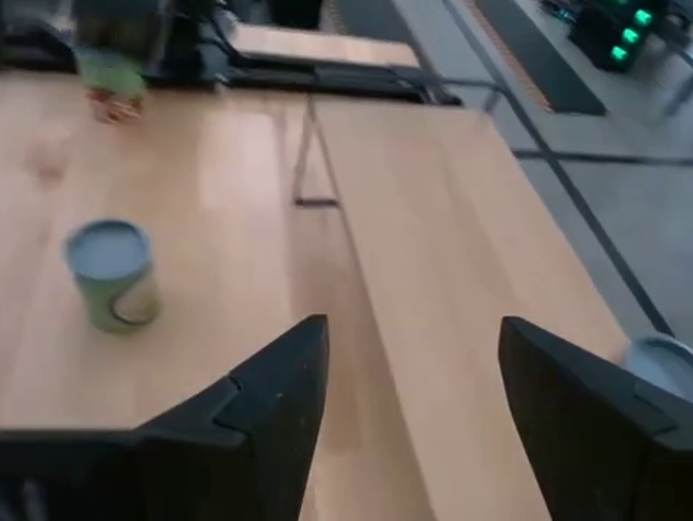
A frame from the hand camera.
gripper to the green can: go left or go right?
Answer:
left
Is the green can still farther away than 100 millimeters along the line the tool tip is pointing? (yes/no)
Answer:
yes
